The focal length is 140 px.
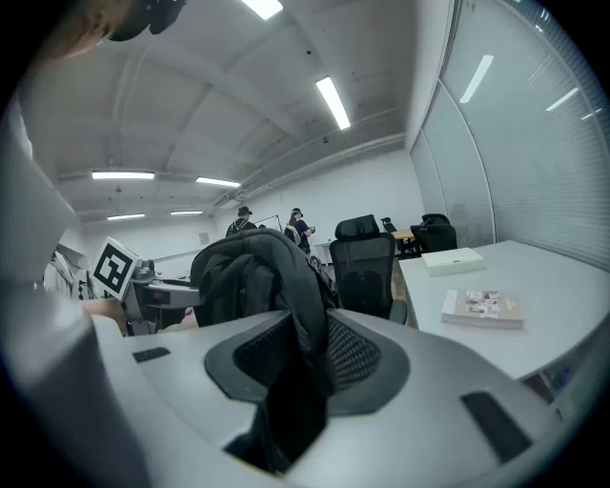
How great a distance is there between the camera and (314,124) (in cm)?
311.0

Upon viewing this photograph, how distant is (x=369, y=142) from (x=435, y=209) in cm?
195.9

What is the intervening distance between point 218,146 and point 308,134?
238.9cm

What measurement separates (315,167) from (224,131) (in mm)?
2408

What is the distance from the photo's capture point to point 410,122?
179.9 centimetres

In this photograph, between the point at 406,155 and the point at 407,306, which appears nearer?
the point at 407,306

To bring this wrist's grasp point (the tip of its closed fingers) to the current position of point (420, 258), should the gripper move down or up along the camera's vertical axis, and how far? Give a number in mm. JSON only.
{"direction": "down", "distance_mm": 85}

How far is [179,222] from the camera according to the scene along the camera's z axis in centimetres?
485.0

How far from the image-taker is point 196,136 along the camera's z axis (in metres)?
2.343

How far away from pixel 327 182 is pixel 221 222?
5135 mm

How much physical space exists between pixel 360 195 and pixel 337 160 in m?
1.062

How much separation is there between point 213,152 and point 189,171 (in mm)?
1046

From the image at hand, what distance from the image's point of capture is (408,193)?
2863mm

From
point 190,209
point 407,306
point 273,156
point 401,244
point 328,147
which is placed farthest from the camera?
point 190,209

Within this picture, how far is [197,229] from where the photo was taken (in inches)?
216.52

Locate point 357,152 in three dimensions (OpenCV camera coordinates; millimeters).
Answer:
(1180, -2073, 3002)

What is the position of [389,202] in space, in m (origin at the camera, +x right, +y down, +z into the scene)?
(1.950, -0.907, 3.125)

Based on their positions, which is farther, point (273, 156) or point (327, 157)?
point (273, 156)

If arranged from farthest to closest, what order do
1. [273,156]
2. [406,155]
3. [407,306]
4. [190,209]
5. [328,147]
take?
[190,209] > [273,156] > [328,147] > [406,155] > [407,306]

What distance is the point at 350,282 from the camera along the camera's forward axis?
1086 millimetres

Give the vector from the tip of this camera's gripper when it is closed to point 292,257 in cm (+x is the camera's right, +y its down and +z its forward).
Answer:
(-0.6, -3.8, 1.2)

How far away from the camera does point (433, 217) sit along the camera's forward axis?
1032mm

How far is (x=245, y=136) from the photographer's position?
295.9 centimetres

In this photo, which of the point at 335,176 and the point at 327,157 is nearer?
the point at 327,157

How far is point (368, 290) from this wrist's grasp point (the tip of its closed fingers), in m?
1.040

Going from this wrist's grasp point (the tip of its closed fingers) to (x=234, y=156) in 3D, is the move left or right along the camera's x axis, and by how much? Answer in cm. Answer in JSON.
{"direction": "left", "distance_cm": 210.2}

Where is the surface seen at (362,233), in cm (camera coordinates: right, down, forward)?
(41.1, -5.4, 104.1)
